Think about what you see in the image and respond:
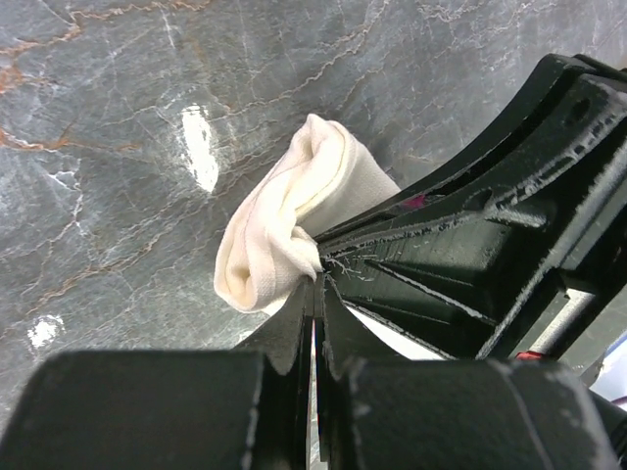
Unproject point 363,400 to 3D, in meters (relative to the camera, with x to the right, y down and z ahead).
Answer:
(0.004, 0.014, 0.032)

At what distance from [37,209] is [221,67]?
0.075 m

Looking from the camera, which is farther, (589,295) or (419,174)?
(419,174)

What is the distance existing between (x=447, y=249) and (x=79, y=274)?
125mm

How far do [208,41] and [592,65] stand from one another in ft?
0.400

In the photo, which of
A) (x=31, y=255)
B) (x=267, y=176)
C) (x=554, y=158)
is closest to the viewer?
(x=554, y=158)

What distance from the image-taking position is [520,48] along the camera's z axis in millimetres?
209

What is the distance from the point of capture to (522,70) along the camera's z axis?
8.53 inches

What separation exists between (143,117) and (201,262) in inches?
2.29

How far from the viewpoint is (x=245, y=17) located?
0.131 m

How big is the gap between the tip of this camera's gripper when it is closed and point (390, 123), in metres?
0.085

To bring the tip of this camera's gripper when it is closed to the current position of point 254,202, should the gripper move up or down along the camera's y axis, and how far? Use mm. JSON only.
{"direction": "up", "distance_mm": 32}

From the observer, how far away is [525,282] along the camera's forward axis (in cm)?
11.5

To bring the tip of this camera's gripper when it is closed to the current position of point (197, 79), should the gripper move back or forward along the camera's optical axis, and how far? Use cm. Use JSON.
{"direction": "back", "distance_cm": 2.0}

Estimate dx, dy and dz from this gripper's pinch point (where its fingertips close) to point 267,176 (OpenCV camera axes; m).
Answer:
(-0.019, -0.043, 0.005)

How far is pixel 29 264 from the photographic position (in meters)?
0.122

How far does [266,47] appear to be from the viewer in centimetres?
13.8

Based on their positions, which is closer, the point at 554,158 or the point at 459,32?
the point at 554,158

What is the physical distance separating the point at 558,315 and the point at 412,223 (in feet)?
0.165

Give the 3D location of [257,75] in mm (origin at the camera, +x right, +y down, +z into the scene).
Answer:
(-23, -59, 140)

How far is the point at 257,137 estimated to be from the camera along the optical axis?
0.148m

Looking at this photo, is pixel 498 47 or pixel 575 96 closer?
pixel 575 96

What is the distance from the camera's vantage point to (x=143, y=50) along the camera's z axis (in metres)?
0.119

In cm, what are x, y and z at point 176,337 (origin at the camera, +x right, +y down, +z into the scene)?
(-5.9, 4.2, 15.9)

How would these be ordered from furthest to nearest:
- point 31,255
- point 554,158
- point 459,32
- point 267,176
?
point 459,32 > point 267,176 > point 31,255 > point 554,158

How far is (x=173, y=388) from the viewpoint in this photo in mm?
33

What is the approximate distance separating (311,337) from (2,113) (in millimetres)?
106
